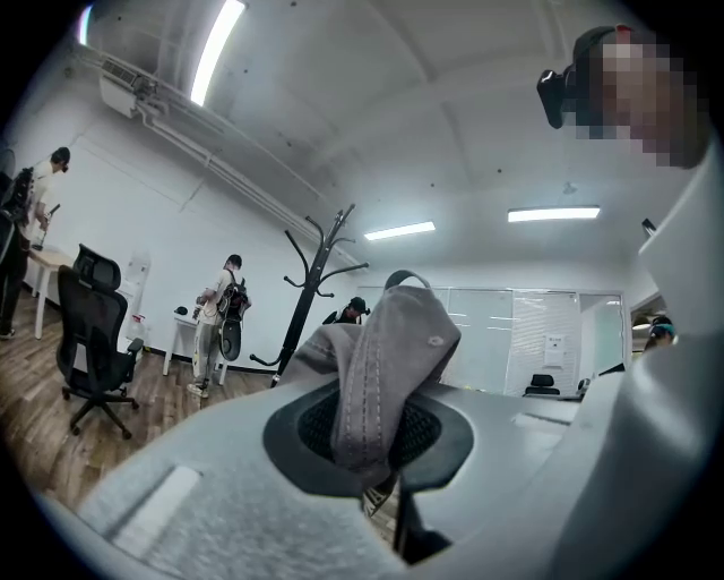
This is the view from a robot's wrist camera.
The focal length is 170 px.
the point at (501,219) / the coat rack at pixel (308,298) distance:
12.5 ft.
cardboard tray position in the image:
Cardboard tray not found.
